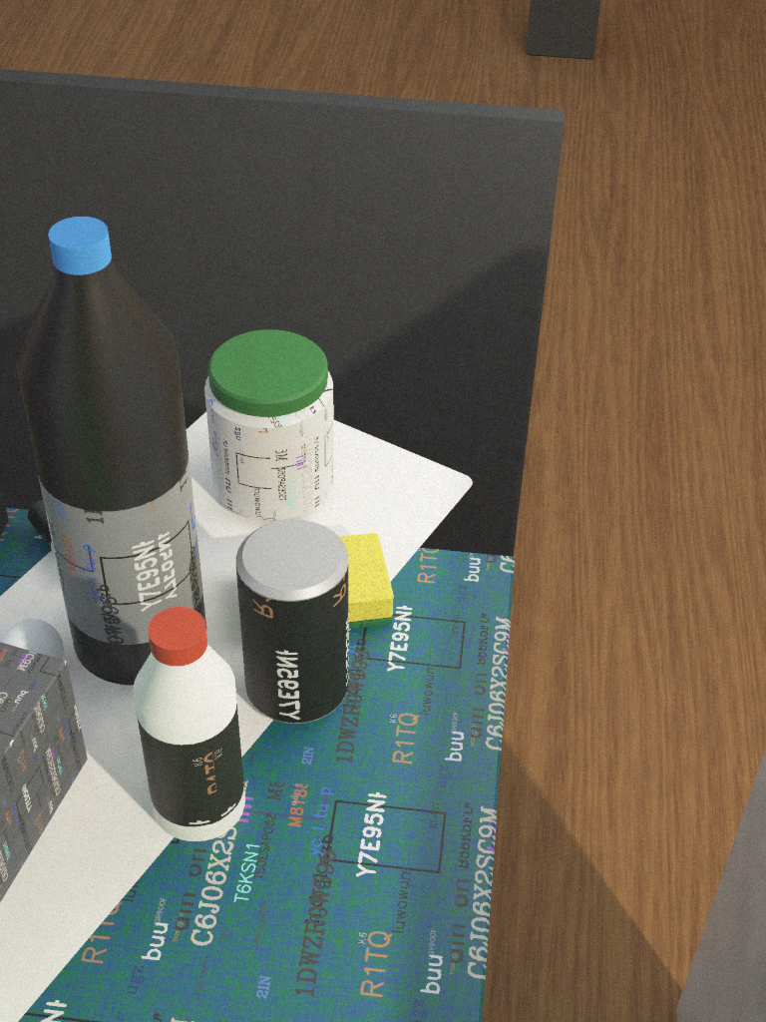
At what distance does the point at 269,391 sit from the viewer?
3.082 feet

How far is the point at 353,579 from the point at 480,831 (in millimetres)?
195

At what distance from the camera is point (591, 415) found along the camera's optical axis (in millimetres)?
2101

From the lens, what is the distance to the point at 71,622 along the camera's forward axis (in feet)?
2.914

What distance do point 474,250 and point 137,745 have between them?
0.568 meters

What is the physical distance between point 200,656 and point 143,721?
56mm

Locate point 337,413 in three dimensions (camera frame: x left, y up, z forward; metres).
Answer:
(0.045, 0.095, 1.373)

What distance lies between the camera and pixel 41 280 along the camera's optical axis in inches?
51.35

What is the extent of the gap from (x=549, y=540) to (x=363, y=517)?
926 mm

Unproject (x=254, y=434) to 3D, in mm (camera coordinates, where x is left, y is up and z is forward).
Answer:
(87, 52, 948)

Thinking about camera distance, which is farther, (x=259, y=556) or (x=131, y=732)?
(x=131, y=732)

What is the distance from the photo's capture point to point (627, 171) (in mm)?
2617

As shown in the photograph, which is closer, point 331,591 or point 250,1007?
point 250,1007

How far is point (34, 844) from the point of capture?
81.1 centimetres

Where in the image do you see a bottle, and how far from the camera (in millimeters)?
[190, 730], 744 millimeters

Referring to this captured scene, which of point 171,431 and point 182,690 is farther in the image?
point 171,431

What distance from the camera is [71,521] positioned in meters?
0.804

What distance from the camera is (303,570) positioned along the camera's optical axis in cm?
80.7
